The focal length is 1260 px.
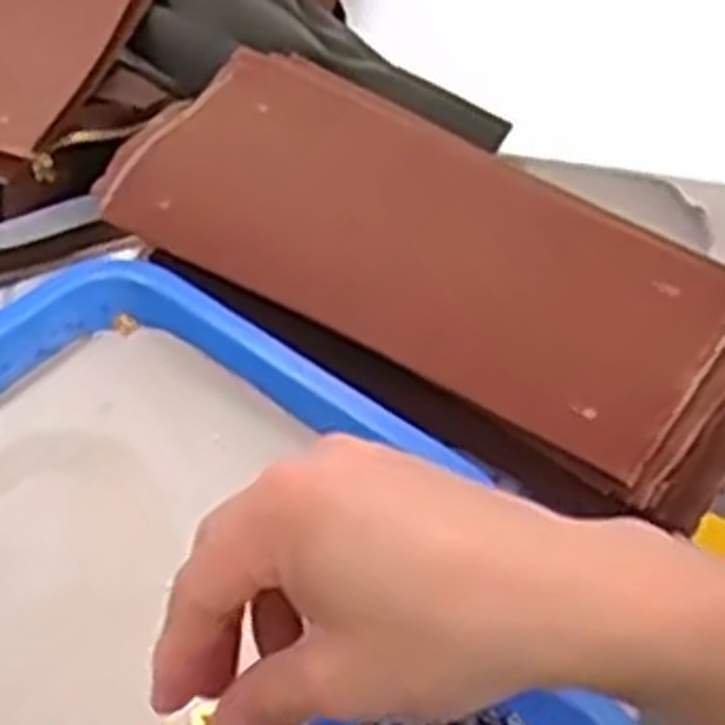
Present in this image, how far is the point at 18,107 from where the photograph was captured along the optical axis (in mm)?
566

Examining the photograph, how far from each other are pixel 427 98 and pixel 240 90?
0.105 m

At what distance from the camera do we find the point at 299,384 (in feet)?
1.640

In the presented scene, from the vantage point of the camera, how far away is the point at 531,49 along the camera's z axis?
1062 millimetres

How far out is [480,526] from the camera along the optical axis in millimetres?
325

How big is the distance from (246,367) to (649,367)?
15.7cm

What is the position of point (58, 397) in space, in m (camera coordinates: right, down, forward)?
(-0.122, 0.014, 0.502)

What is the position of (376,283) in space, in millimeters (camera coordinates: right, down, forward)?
(5, -31, 510)

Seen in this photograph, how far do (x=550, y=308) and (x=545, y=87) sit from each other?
601mm

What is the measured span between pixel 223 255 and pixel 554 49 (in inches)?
23.55

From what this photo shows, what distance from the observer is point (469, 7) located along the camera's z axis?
1.090m

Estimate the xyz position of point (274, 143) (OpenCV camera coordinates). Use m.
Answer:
(-0.038, -0.095, 0.555)

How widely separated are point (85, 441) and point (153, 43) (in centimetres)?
25.7

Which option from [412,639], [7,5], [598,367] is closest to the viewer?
[412,639]

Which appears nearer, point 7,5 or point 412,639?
point 412,639

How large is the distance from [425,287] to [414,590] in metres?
0.208

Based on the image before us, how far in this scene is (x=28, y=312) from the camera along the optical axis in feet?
1.661

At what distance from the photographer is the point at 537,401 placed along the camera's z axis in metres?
0.477

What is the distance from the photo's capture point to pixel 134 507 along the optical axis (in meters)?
0.474

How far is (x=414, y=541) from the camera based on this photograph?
32.1 centimetres

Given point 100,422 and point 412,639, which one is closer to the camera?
point 412,639

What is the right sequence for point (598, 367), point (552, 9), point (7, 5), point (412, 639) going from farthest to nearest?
point (552, 9), point (7, 5), point (598, 367), point (412, 639)
